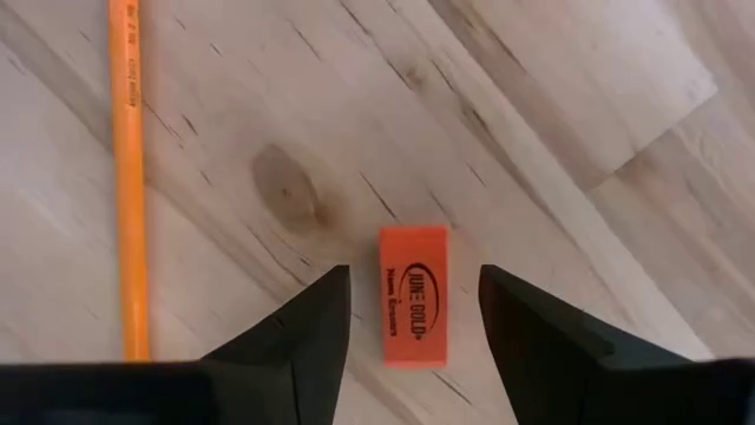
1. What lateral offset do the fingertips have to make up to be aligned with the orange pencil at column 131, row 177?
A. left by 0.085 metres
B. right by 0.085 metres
A
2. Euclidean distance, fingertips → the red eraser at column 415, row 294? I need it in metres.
0.005 metres
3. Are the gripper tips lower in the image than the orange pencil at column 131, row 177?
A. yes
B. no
A
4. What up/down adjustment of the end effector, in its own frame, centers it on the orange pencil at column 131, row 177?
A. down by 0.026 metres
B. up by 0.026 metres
B
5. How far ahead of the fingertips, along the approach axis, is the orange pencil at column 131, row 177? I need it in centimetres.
1.3 centimetres
